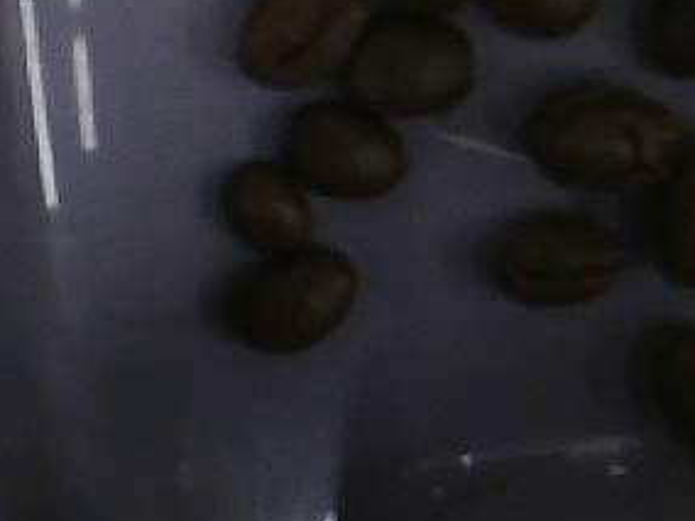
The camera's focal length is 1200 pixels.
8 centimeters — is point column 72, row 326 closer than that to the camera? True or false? False.
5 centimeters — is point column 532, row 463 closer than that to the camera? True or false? False.
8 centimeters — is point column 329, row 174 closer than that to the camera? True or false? False.
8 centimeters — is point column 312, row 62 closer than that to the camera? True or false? False.
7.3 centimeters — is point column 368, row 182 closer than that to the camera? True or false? False.
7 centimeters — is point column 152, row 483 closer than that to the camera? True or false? False.
